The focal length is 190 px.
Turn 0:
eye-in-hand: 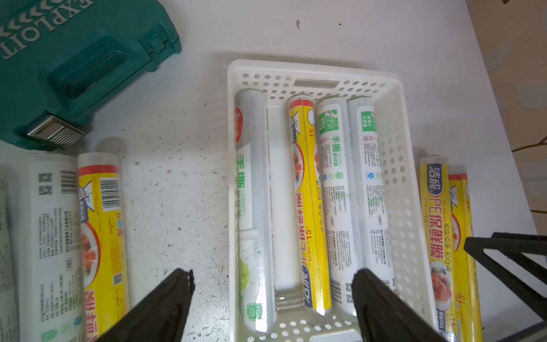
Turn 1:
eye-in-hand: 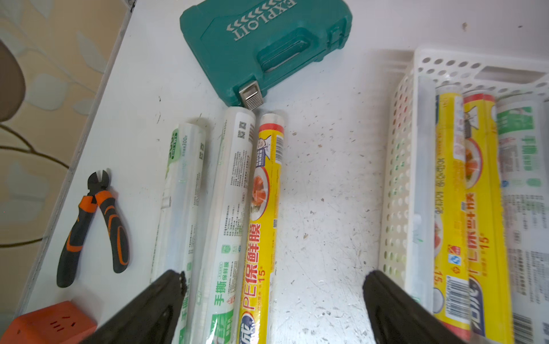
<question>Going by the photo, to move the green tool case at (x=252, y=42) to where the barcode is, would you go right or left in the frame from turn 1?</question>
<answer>right</answer>
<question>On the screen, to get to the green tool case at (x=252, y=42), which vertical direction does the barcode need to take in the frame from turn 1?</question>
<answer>up</answer>
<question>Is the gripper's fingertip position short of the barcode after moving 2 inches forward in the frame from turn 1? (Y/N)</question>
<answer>Y</answer>
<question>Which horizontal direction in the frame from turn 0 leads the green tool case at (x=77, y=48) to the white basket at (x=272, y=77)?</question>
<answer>right</answer>
